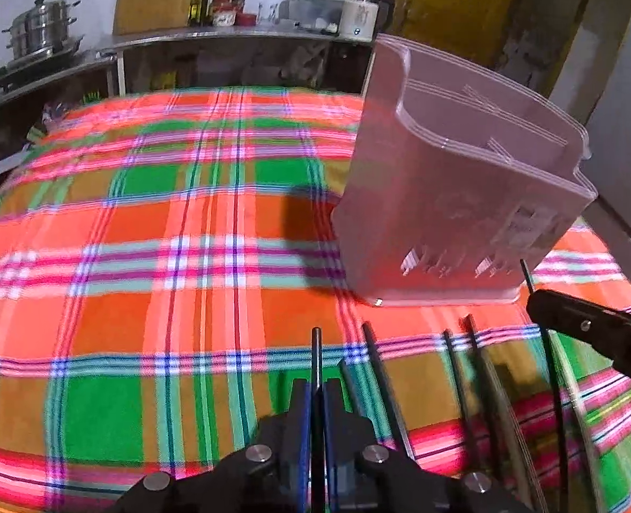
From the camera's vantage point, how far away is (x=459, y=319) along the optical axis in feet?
0.665

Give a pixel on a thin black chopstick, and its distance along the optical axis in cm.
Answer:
(316,357), 13.0 cm

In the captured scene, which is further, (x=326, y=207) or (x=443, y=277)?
(x=326, y=207)

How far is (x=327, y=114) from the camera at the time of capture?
42.4 cm

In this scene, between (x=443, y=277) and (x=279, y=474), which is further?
(x=443, y=277)

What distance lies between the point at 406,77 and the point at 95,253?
0.686 feet

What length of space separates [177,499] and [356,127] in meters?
0.393

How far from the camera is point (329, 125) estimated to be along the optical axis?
361 millimetres

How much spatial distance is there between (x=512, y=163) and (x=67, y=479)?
259 millimetres

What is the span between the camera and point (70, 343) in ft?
0.456

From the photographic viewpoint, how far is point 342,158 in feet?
0.974

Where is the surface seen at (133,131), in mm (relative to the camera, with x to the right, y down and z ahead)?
(-197, -144, 304)

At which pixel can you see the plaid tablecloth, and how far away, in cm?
[135, 250], 19.2 cm

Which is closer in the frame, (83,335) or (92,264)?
(83,335)

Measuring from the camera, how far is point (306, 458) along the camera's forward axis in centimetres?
7.1

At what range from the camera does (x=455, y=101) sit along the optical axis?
156 millimetres

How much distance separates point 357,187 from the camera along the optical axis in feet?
0.686

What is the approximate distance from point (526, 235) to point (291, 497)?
0.192 m

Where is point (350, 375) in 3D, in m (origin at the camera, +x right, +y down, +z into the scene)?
(0.018, 0.061, 0.162)
